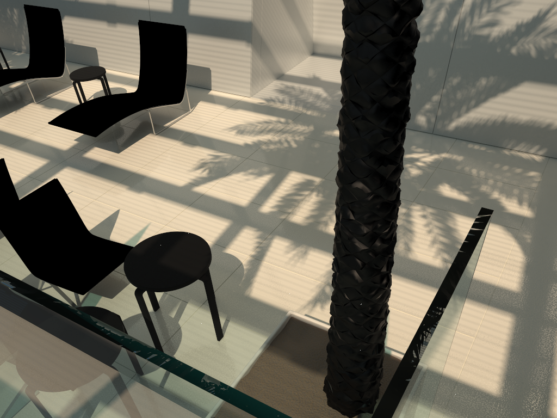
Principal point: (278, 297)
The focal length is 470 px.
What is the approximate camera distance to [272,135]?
21.8ft

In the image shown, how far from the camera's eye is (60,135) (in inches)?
279

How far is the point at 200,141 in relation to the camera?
667 centimetres

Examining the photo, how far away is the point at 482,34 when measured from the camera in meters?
5.60

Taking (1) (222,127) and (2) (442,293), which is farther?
(1) (222,127)

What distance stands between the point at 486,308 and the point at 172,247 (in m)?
2.74

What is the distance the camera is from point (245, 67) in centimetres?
740

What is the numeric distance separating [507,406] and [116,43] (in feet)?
28.4

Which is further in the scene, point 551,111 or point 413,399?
point 551,111

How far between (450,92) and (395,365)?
4541mm

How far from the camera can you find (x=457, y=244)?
15.7 ft

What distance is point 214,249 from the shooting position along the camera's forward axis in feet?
16.3

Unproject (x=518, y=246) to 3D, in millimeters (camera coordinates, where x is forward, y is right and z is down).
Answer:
(4703, 2376, -500)

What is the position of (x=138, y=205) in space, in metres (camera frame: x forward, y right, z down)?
(5.63, -1.66, -1.09)

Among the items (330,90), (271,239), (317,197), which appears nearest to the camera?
(271,239)

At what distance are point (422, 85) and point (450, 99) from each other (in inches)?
16.1

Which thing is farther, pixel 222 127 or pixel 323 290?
pixel 222 127

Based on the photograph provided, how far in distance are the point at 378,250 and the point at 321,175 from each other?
409 cm

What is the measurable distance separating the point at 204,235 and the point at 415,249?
222cm

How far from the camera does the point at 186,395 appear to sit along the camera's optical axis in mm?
622

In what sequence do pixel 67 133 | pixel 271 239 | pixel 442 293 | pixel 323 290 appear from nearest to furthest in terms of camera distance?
pixel 442 293 → pixel 323 290 → pixel 271 239 → pixel 67 133

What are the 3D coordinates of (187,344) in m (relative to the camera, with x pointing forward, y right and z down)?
(4.08, -0.78, 0.40)

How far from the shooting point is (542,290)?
14.0ft
